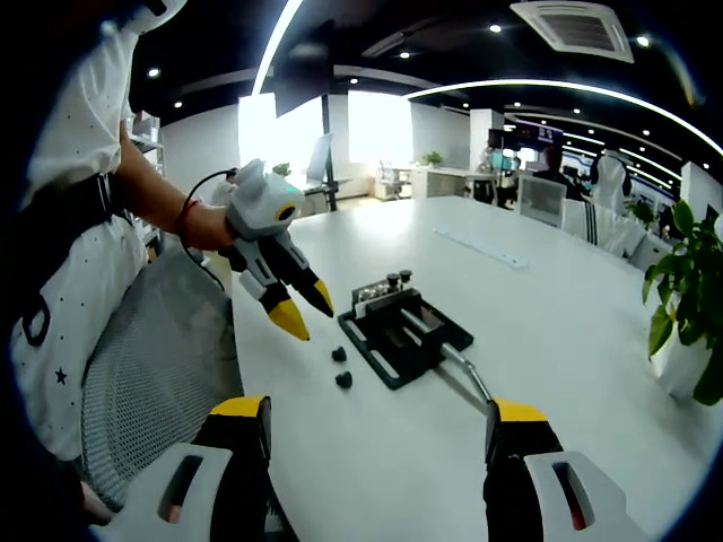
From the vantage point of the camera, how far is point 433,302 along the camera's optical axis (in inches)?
15.57

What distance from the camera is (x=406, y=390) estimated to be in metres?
0.252

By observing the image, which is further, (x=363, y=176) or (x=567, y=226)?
(x=363, y=176)

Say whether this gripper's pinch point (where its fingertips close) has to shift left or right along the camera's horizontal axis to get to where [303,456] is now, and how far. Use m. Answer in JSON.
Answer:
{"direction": "left", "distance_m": 0.069}

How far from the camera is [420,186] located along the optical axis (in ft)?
12.050

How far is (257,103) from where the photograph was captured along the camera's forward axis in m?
3.038

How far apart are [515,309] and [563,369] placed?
0.476ft

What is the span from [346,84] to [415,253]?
4698 mm

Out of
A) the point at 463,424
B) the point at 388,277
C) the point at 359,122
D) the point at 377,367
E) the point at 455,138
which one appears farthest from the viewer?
the point at 455,138

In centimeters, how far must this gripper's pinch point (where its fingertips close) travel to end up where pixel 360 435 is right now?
11.7

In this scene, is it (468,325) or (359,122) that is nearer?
(468,325)

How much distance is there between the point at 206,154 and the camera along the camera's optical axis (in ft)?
9.993

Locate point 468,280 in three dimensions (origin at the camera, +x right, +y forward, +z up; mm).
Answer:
(194, 453, 12)

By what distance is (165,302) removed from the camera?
25.0 cm

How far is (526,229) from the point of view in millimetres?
761

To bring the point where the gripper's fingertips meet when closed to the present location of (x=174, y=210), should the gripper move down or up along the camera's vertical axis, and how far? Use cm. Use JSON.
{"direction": "up", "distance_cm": 15.6}

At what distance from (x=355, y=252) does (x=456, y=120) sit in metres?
6.159

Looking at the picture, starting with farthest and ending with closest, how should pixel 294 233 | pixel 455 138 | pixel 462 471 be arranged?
pixel 455 138 > pixel 294 233 > pixel 462 471

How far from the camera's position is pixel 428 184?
3519mm

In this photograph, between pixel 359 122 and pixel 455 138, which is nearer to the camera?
pixel 359 122

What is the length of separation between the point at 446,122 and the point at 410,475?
20.707ft

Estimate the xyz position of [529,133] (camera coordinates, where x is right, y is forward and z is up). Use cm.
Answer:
(173.8, 181.4, 168.2)

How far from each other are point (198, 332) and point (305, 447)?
0.762ft

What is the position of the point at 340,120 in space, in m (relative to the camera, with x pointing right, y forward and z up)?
(-0.590, 3.815, 3.216)

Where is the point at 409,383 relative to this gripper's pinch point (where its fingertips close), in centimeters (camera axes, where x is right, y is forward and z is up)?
(4.0, 13.3, -5.0)

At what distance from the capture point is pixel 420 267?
507 mm

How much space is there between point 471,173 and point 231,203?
154.95 inches
